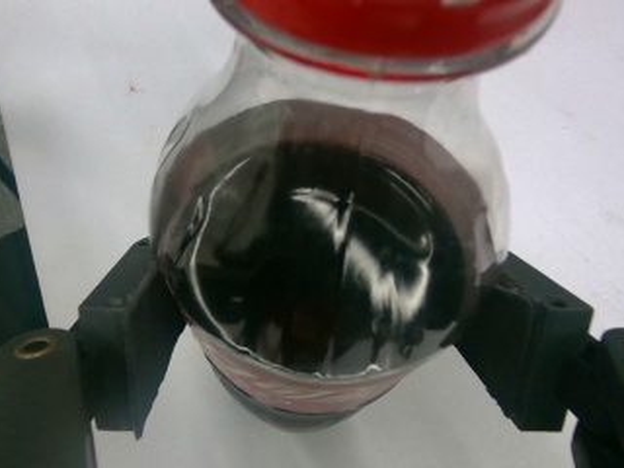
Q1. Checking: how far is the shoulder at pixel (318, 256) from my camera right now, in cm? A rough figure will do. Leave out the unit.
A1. 7

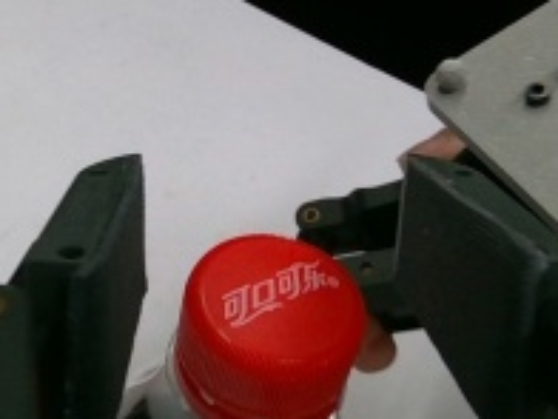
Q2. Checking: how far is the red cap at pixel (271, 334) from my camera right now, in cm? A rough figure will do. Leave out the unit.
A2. 9

